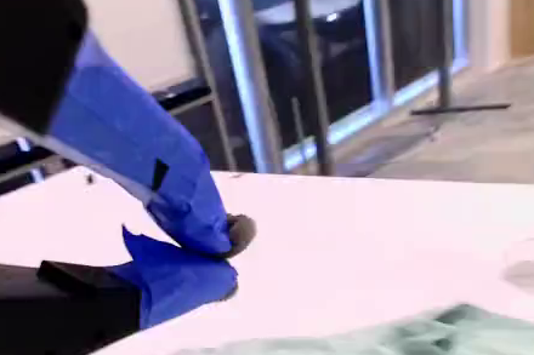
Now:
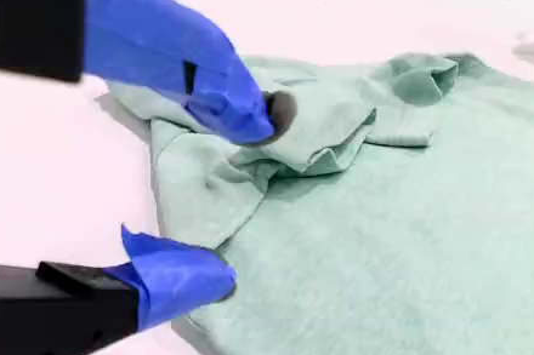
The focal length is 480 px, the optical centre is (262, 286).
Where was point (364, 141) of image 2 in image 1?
out of view
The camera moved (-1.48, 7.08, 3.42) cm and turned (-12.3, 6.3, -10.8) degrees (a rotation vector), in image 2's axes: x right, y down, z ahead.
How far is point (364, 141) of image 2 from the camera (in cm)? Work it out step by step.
Same point in image 1: out of view, so can't triangulate
Depth ≈ 17.0 cm
